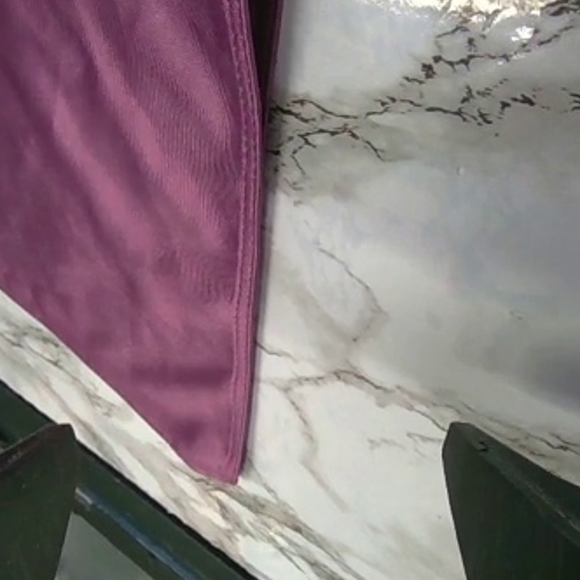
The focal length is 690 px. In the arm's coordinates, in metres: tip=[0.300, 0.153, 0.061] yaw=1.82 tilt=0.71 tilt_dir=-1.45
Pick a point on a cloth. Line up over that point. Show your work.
Cloth: pixel (49, 88)
Going straight down, the gripper lands at: (382, 324)
Offset right in the image ~ -0.124 m
Offset up in the image ~ 0.028 m
Image right, in the arm's axes = (cos(yaw), sin(yaw)) = (cos(1.82), sin(1.82)) = (-0.247, 0.969)
Image up, in the arm's axes = (-sin(yaw), cos(yaw)) = (-0.969, -0.247)
Move = offset right * image right + offset up * image up = -0.124 * (-0.247, 0.969) + 0.028 * (-0.969, -0.247) = (0.003, -0.127) m
New position = tip + move = (0.300, 0.153) + (0.003, -0.127) = (0.303, 0.026) m
Length of the move = sqrt(0.003**2 + (-0.127)**2) = 0.127 m
Lined up already (within 0.02 m)? 0.127 >= 0.02, so no
